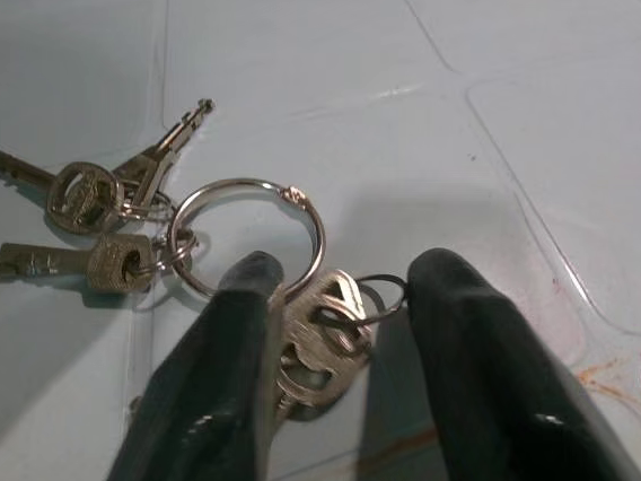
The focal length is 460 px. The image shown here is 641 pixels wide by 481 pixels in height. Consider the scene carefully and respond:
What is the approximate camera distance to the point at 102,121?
0.479 feet

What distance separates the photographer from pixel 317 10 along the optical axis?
19.4cm

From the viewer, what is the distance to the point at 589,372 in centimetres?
9.8

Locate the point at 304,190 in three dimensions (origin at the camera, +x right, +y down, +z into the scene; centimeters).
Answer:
(-0.5, -1.4, 12.9)

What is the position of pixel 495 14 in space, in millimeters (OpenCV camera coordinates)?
(73, -94, 193)

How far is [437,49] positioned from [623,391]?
0.133m

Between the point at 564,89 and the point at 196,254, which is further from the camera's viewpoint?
the point at 564,89

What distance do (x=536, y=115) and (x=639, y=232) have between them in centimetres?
5.1

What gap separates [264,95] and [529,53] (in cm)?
10.2

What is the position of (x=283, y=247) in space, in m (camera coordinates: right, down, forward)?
(-0.009, 0.002, 0.118)

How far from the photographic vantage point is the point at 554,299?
0.357ft

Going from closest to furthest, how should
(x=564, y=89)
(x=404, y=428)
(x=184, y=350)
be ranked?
(x=184, y=350), (x=404, y=428), (x=564, y=89)

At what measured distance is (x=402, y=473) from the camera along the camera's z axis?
0.284ft

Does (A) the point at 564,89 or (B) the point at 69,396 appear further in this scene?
(A) the point at 564,89

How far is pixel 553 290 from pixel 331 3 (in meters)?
0.152

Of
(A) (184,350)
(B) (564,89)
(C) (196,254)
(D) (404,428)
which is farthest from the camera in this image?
(B) (564,89)

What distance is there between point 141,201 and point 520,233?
101 millimetres

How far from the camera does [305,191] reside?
12.8 cm

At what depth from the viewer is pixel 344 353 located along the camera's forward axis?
9.8cm

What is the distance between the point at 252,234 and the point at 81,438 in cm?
5.9

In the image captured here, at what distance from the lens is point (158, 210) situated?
0.121 m

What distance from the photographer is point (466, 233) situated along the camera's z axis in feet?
0.397
